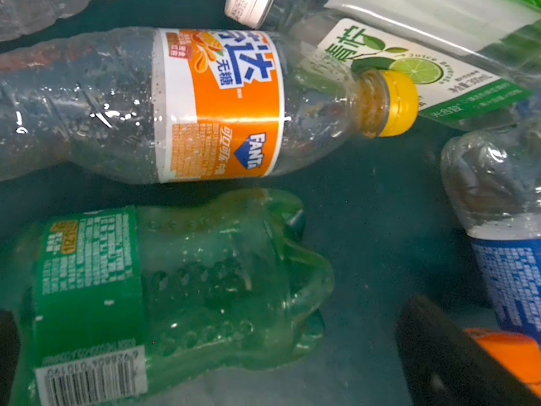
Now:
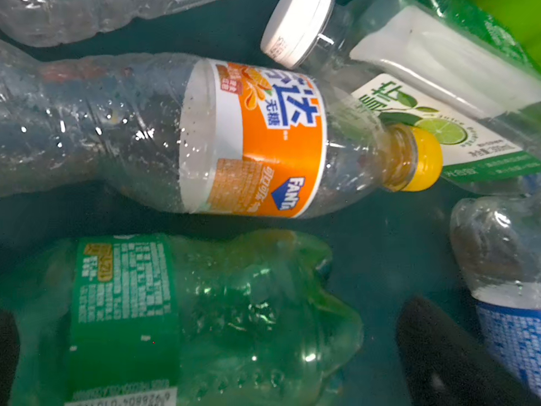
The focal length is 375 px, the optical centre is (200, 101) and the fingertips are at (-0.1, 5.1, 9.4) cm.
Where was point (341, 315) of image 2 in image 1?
[312, 264]
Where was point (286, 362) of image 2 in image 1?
[256, 312]
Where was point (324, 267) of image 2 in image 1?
[297, 219]
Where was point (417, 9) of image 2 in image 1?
out of view
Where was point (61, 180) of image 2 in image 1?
[31, 166]
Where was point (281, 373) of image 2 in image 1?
[251, 323]
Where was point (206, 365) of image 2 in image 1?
[173, 322]
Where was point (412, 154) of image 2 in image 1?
[384, 97]
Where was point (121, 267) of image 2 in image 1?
[85, 239]
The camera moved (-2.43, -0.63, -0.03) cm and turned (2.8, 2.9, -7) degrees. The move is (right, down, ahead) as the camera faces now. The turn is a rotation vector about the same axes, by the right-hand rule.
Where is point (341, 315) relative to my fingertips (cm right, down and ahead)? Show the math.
Same point in image 1: (312, 264)
Lens distortion: small
Corrected for the turn = (312, 264) rotated by (-2.8, -2.9, 7) degrees = (272, 296)
Shift in x = 272 - 341 = -69 px
Pixels from centre = 272 - 200 = 72 px
Depth = (focal length * move right - pixels from centre * move ahead) / shift = (375 * (-2.43) - 72 * (-0.03)) / (-69) = (-911.25 - (-2.16)) / (-69) = -909.09 / (-69) = 13.2 cm
Right of the camera ~ 5.0 cm
Down from the camera ~ 7.0 cm
From the fingertips = (right, down, depth) - fingertips = (5.0, 7.0, 13.2) - (-0.1, 5.1, 9.4) = (5.1, 1.9, 3.8) cm
Would closing now pinch that exact spot? no
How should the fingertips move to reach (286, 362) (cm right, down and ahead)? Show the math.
Same point in image 1: (256, 312)
Lens distortion: small
Corrected for the turn = (256, 312) rotated by (-2.8, -2.9, 7) degrees = (210, 340)
Shift in x = 210 - 286 = -76 px
Pixels from centre = 210 - 200 = 10 px
Depth = (focal length * move right - pixels from centre * move ahead) / shift = (375 * (-2.43) - 10 * (-0.03)) / (-76) = (-911.25 - (-0.3)) / (-76) = -910.95 / (-76) = 12.0 cm
Right of the camera ~ 2.7 cm
Down from the camera ~ 7.8 cm
From the fingertips = (right, down, depth) - fingertips = (2.7, 7.8, 12.0) - (-0.1, 5.1, 9.4) = (2.8, 2.7, 2.6) cm
Would closing now pinch that exact spot? no
